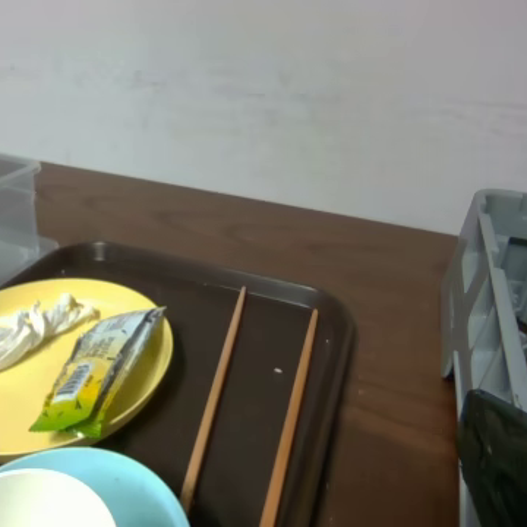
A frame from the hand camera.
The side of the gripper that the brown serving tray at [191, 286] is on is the left.
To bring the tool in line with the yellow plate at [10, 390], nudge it left.
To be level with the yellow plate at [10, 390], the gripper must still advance 18.9 cm.
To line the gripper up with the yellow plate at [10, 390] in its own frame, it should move 14.2 cm left and 14.6 cm down.
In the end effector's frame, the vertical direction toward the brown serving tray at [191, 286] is down.
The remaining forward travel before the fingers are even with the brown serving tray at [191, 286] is 33.0 cm.
